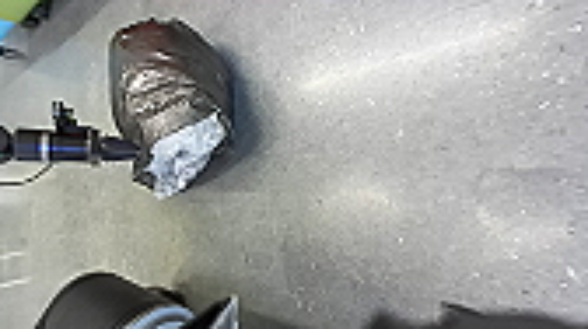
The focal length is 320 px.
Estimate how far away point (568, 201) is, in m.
0.374
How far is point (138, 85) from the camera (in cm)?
56.3
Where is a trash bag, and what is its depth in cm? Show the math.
Location: (176, 75)
Edges: (118, 120), (228, 84)
Size in pixels = √((228 - 118)² + (120 - 84)²) = 116 px
Real size ≈ 21.5 cm
Depth = focal length · real size / size in pixels = 320 · 21.5 / 116 = 59.3 cm
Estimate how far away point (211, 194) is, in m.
0.726
